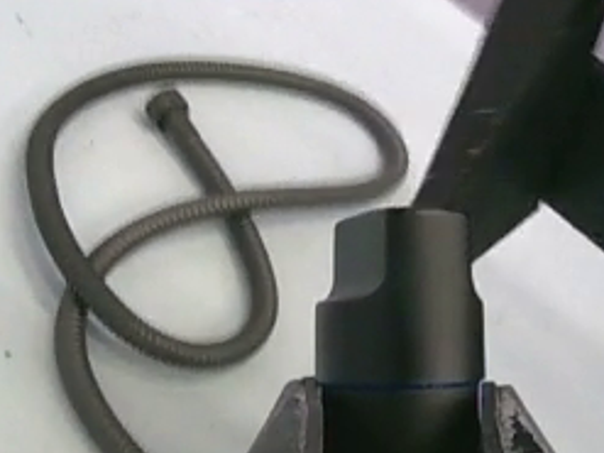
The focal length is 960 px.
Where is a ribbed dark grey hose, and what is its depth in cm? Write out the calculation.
Position in the image: (228, 206)
Edge pixels: (27, 148), (276, 313)
Size in pixels = sqrt((276 - 27)**2 + (313 - 148)**2) = 299 px
Physical size ~ 14.9 cm
Depth = focal length * physical size / size in pixels = 960 * 14.9 / 299 = 47.8 cm
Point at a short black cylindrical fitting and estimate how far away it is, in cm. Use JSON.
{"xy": [402, 344], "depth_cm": 13.0}
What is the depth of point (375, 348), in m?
0.130
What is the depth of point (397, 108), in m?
0.663
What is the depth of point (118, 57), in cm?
57.8
